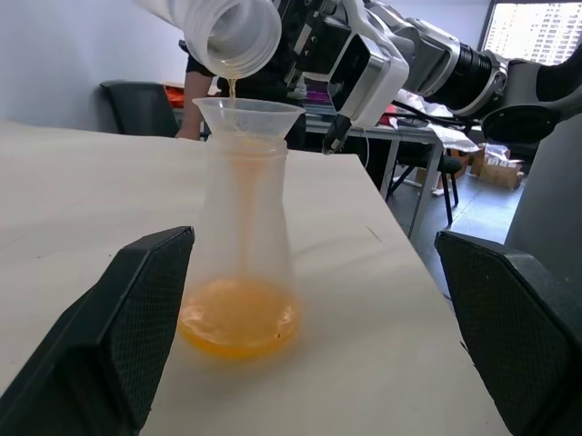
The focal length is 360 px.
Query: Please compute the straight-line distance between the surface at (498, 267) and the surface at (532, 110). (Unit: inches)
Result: 12.3 inches
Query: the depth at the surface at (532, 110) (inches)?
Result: 12.3 inches
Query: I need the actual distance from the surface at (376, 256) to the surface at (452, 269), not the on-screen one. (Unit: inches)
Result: 11.4 inches
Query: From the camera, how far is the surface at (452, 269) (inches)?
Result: 3.6 inches
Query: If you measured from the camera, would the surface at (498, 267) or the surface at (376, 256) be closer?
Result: The surface at (498, 267)
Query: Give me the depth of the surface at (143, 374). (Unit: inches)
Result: 2.6 inches
